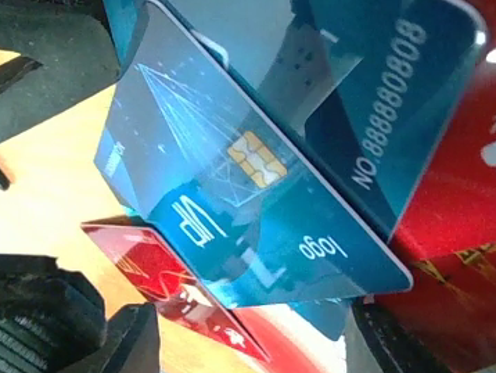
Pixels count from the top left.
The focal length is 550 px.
Q1. If the robot must leave behind whichever item appears nearer the top of the photo, which of the red VIP card seen at (137,251) or the blue credit card seen at (353,54) does it take?
A: the red VIP card B: the blue credit card
A1. A

Q2. Which of the blue credit card seen at (353,54) or the red VIP card seen at (137,251) would a ball rolled straight from the camera at constant speed hit first, if aimed at each in turn?
A: the red VIP card B: the blue credit card
A2. B

Q3. Scanning sideways across the image, starting from which edge, left or right, would the red VIP card seen at (137,251) turn up sooner?
A: left B: right
A3. A

Q4. Turning the picture a quarter turn counterclockwise, is the blue credit card seen at (353,54) then above or below the red VIP card seen at (137,251)?
A: above B: below
A4. A

Q5. Which image direction, right or left, takes a centred tool toward the blue credit card seen at (353,54)?
A: right B: left
A5. A

Q6. If the photo is revealed on screen with an upward wipe, which of the red VIP card seen at (137,251) or the blue credit card seen at (353,54) shows up first?
A: the blue credit card B: the red VIP card
A6. B

